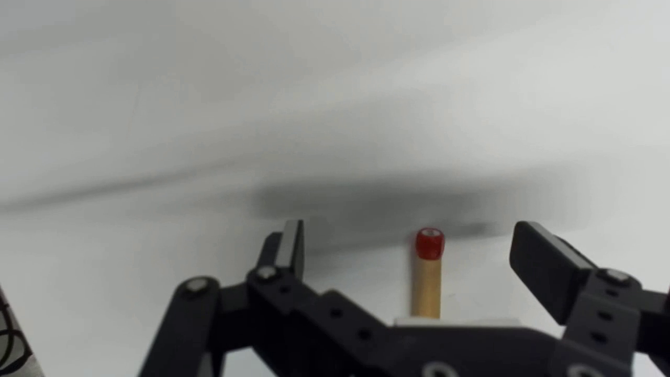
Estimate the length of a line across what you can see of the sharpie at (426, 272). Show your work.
Actual size: about 1.3 cm
Endpoints: (413, 271), (440, 273)
Apparent size = sqrt((440 - 413)^2 + (273 - 271)^2) = 27 px
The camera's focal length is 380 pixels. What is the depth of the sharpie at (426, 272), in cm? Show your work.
Distance = focal length * actual size / apparent size = 380 * 1.3 / 27 = 18.3 cm
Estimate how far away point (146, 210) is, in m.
0.188
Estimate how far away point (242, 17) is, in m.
0.160
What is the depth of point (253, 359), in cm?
21.1
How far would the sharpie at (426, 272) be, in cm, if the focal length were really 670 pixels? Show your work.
Distance = focal length * actual size / apparent size = 670 * 1.3 / 27 = 32.3 cm
